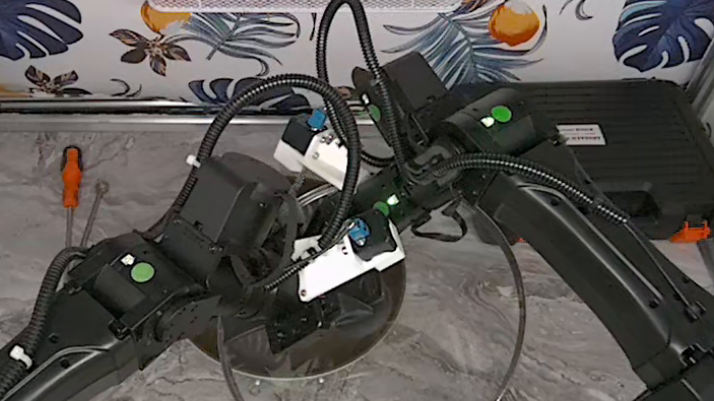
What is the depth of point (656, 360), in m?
0.492
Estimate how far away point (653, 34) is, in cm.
113.9
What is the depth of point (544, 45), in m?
1.155
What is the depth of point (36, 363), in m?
0.467
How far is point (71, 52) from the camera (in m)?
1.193
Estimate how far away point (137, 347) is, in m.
0.497
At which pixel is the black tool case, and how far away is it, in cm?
(645, 133), 113.4 cm
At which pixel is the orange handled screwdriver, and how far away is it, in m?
(72, 174), 1.150 m
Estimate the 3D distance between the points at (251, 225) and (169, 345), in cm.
10.5
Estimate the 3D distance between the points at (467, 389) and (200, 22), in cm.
63.8
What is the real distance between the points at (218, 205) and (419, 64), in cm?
22.6
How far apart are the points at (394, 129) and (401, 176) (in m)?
0.047
